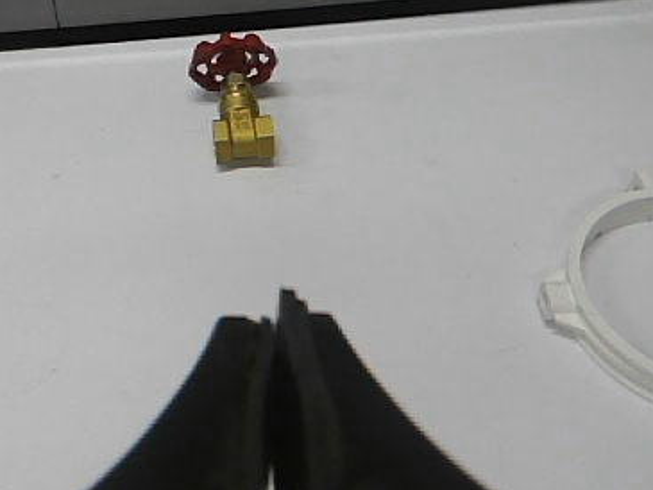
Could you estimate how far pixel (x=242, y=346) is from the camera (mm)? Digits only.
115
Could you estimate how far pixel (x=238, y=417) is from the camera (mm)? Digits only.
94
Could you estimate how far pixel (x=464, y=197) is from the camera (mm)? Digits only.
485
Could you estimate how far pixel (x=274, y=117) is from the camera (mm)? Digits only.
520
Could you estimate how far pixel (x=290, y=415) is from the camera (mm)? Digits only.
106
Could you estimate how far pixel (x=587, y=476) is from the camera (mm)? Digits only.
387
